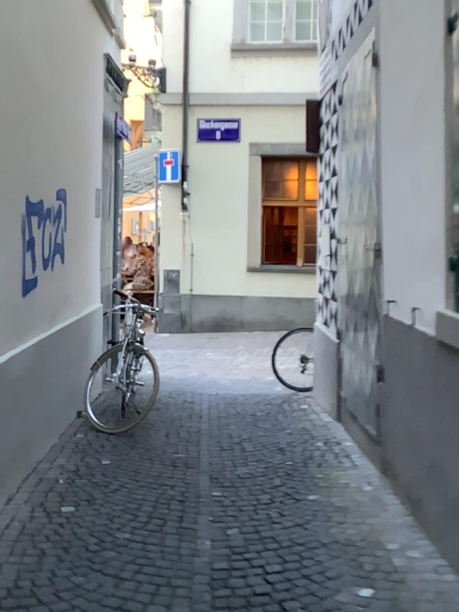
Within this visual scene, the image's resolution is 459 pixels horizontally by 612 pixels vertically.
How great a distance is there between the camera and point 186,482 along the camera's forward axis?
4.78 m

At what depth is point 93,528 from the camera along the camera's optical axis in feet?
13.1

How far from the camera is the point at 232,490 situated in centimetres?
465

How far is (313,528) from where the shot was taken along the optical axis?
407 centimetres

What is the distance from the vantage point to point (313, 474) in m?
4.97

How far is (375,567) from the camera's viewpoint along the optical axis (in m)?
3.58

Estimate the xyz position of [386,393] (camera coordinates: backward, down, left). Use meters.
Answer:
(-4.84, 0.51, -0.92)

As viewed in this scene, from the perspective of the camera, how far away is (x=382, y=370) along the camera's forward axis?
492cm

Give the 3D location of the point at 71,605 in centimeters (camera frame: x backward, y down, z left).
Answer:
(-317, 111, 59)

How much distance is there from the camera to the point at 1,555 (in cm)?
358

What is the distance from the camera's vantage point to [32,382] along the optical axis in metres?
4.87

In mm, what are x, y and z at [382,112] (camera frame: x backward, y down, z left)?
(-4715, -1138, -905)

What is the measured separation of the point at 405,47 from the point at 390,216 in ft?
3.20
